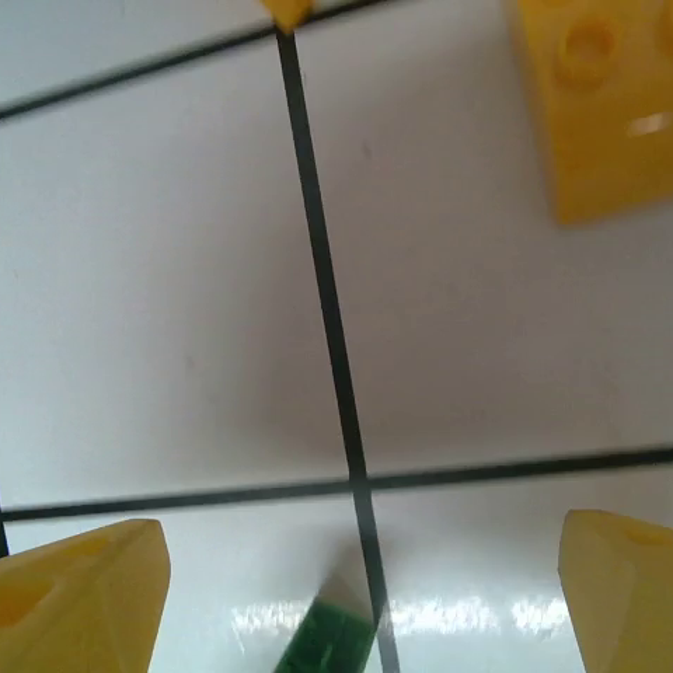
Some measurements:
Query: From the camera's viewpoint, should the green lego at pixel (328, 645) be moved left or right to close the sideways gap to the yellow lego at pixel (644, 98)?
Result: Right
Query: A mislabeled point sits on the green lego at pixel (328, 645) although it was supposed to mark the yellow lego at pixel (644, 98). Is the mistake an offset to the right or left?
Result: Left
